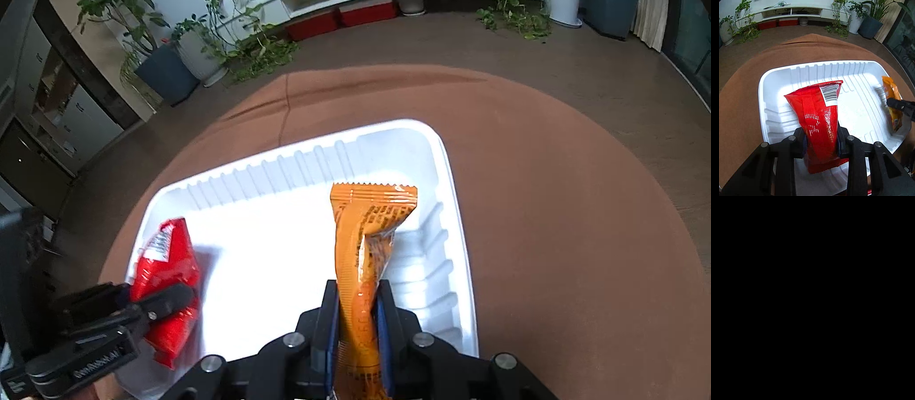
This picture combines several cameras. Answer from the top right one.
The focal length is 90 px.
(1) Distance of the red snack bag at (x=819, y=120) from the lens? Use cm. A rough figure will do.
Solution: 9 centimeters.
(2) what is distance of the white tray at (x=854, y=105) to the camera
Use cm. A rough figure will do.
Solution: 19 centimeters.
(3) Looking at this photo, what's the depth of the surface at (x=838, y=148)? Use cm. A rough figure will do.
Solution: 7 centimeters.
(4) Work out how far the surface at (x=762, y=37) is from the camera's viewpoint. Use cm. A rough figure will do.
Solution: 99 centimeters.
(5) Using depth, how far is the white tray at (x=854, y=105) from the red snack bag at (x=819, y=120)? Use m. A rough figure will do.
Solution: 0.12 meters.
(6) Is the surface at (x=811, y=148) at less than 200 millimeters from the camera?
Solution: Yep.
